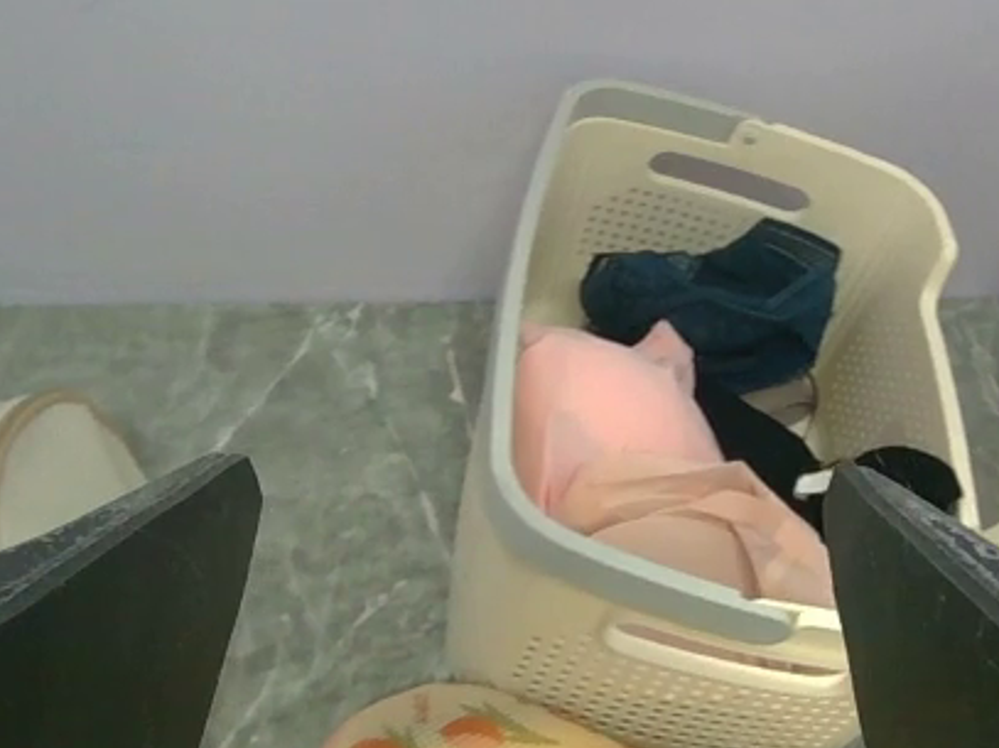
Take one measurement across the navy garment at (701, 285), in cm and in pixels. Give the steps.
Actual size ≈ 15.0 cm
Edges: (611, 252), (823, 330)
Size in pixels = √((823 - 611)² + (330 - 252)²) = 226 px
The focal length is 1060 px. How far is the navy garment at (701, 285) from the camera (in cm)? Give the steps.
Distance = focal length · actual size / size in pixels = 1060 · 15.0 / 226 = 70.4 cm
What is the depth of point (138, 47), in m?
0.589
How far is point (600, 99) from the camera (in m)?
0.686
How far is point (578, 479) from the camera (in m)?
0.551
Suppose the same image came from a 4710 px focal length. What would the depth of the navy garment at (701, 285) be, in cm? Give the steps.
Distance = focal length · actual size / size in pixels = 4710 · 15.0 / 226 = 312.6 cm
